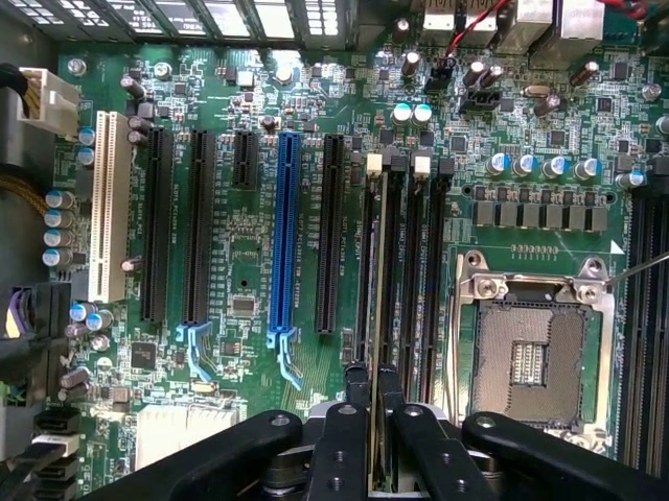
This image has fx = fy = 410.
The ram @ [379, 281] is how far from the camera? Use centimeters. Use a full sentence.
Along the camera's viewing axis, the ram @ [379, 281] is 18.6 cm out.
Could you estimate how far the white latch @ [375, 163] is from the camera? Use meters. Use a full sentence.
The z-distance from the camera to the white latch @ [375, 163] is 0.174 m.
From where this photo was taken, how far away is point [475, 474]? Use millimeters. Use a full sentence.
From the lens, point [475, 474] is about 77 mm away.
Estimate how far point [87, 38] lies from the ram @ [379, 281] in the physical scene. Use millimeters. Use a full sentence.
The vector from the ram @ [379, 281] to point [87, 38] has a length of 180 mm.
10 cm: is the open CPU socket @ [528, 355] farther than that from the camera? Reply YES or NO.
YES
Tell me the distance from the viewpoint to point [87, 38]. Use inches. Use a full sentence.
From the viewpoint of this photo, point [87, 38] is 7.6 in away.
